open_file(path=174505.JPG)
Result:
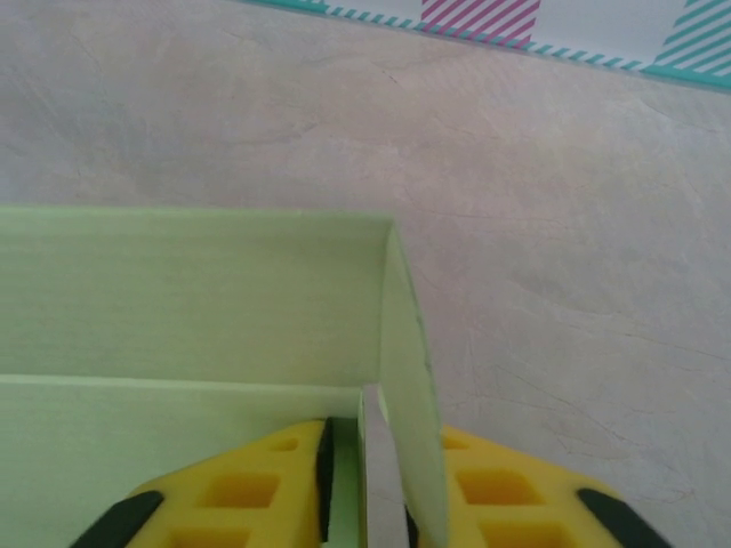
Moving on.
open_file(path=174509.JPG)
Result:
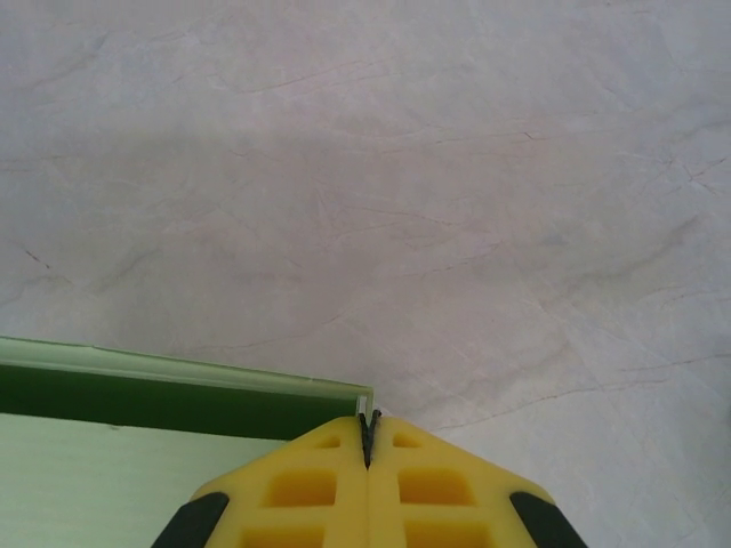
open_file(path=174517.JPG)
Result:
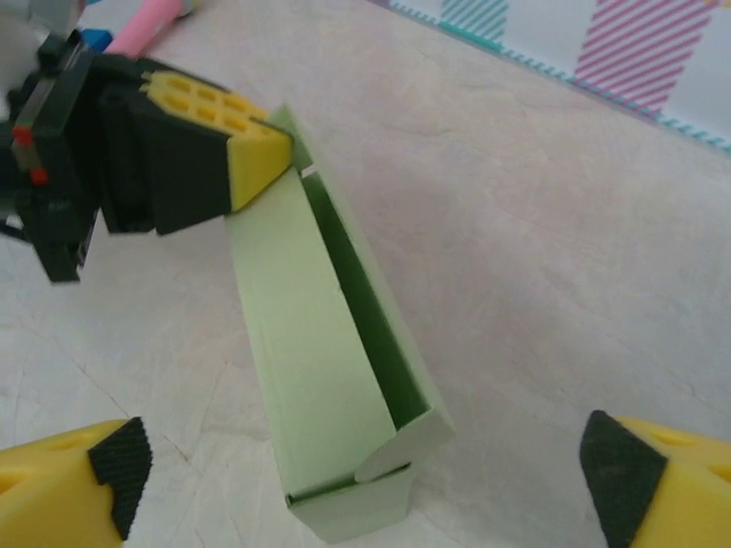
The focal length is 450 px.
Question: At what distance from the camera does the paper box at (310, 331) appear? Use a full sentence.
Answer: The range from the camera to the paper box at (310, 331) is 16.3 cm.

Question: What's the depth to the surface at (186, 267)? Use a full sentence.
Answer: The estimated depth of the surface at (186, 267) from the camera is 32.1 cm.

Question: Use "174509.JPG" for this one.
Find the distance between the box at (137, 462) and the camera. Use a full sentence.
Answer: The range from the camera to the box at (137, 462) is 11.1 cm.

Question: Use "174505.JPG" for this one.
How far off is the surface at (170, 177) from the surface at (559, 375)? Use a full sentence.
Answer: The surface at (559, 375) and the surface at (170, 177) are 23.7 cm apart.

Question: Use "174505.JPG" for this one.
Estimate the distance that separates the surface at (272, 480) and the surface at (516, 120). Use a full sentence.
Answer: In the real scene, the surface at (272, 480) and the surface at (516, 120) are separated by 27.2 cm, point to point.

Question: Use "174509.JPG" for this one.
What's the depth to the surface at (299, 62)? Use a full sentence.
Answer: The distance from the camera to the surface at (299, 62) is 26.1 cm.

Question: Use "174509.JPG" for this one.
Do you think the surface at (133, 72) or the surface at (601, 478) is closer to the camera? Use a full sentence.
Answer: Comparing how far the surface at (133, 72) and the surface at (601, 478) are from the camera, the nearer is the surface at (601, 478).

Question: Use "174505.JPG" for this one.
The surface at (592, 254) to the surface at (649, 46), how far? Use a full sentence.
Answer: The direct distance between the surface at (592, 254) and the surface at (649, 46) works out to 19.3 cm.

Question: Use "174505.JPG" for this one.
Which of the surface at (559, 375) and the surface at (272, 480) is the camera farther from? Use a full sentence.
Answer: For the surface at (559, 375) versus the surface at (272, 480), the deeper object is the surface at (559, 375).

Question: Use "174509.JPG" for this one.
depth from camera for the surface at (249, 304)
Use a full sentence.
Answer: The distance from the camera to the surface at (249, 304) comes out to 22.9 cm.

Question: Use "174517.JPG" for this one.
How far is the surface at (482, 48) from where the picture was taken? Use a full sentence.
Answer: The camera sees the surface at (482, 48) at a depth of 47.6 cm.

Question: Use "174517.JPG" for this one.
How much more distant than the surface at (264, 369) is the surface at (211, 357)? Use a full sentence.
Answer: Along the viewing axis, the surface at (211, 357) lies beyond the surface at (264, 369) by 11.9 cm.

